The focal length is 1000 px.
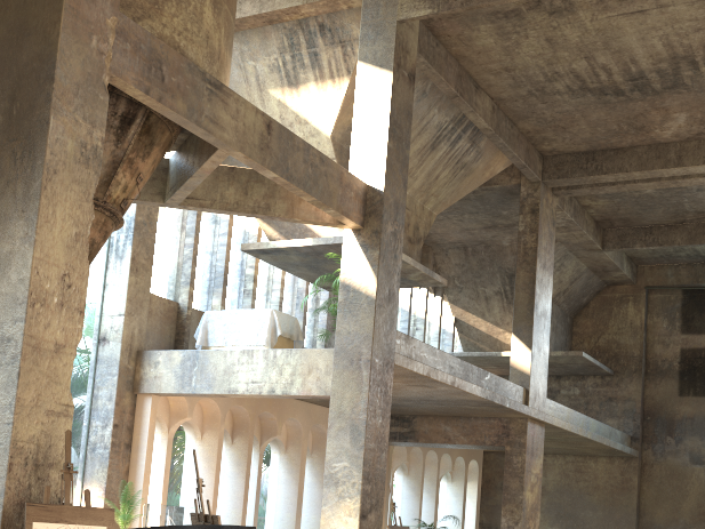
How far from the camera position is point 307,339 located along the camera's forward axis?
63600 mm

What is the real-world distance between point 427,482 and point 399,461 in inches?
77.8

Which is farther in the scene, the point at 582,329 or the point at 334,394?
the point at 582,329

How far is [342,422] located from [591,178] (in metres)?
9.58

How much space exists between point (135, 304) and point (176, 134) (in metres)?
4.92

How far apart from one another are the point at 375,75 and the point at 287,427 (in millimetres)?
8300

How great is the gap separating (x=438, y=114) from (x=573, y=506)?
14.4 meters

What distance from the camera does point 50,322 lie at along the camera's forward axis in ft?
25.8

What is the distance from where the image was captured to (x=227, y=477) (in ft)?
61.1

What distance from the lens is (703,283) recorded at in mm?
28354

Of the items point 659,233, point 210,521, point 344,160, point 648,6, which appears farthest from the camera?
point 659,233

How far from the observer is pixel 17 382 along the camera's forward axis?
7.51 metres

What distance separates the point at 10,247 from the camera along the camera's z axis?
7890 millimetres

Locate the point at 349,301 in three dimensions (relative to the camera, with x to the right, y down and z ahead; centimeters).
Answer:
(-5, 53, 1433)

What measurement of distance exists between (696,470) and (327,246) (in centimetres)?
1523

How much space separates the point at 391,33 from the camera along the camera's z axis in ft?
49.7

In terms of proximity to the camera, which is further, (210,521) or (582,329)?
(582,329)

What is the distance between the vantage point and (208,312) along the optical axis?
1679cm

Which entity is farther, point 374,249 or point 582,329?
point 582,329

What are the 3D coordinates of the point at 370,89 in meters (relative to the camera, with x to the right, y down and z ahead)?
(0.26, -2.52, 15.06)

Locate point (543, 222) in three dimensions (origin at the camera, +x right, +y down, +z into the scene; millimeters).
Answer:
(3989, -854, 21427)

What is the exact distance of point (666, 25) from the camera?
628 inches

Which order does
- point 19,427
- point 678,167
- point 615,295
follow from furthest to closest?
1. point 615,295
2. point 678,167
3. point 19,427
